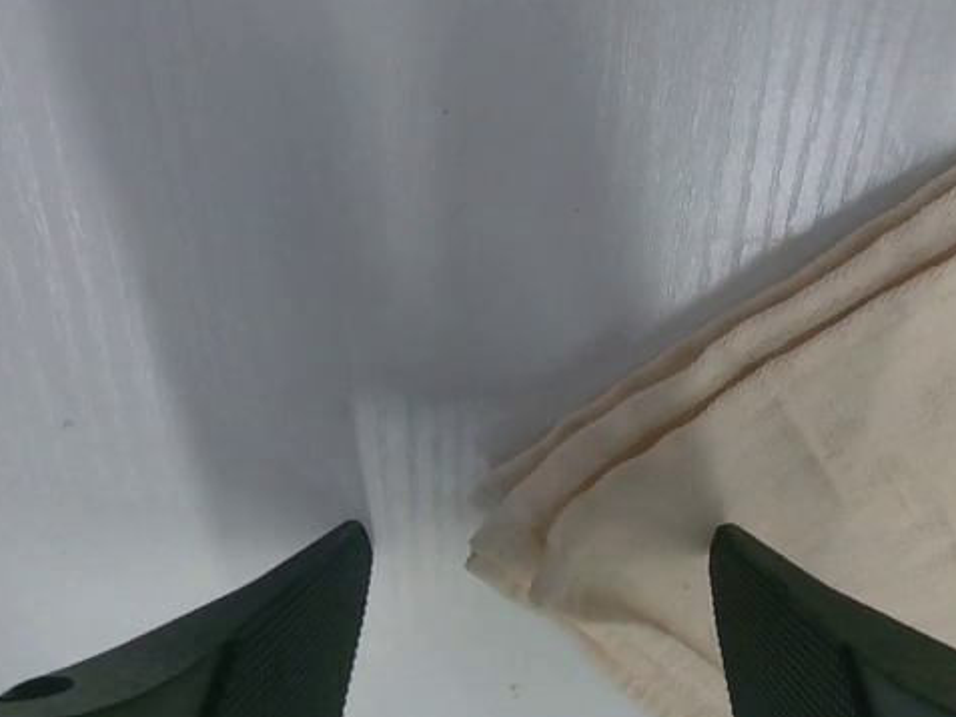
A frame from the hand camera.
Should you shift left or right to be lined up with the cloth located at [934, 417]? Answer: Right.
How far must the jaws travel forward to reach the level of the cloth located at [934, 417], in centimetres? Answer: 1.3 cm.
